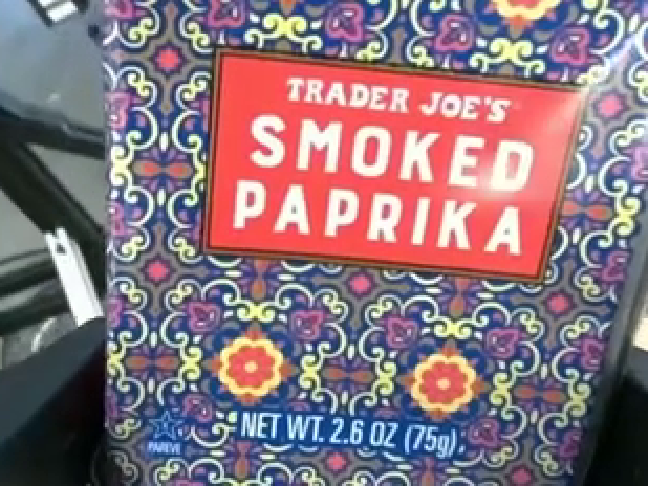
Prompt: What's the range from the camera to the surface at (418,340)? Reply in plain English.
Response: Roughly 3.0in from the viewpoint.

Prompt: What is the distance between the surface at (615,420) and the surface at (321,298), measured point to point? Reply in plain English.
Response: It comes to 1.6in.

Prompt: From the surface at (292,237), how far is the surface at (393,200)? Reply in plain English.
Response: Best guess: 0.4in.

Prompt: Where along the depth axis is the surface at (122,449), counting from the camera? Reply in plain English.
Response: Close to 3.1in.

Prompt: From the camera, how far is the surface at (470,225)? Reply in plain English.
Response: The camera is 2.8in from the surface at (470,225).

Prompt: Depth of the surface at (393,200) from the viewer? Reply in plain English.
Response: The depth is 2.8in.

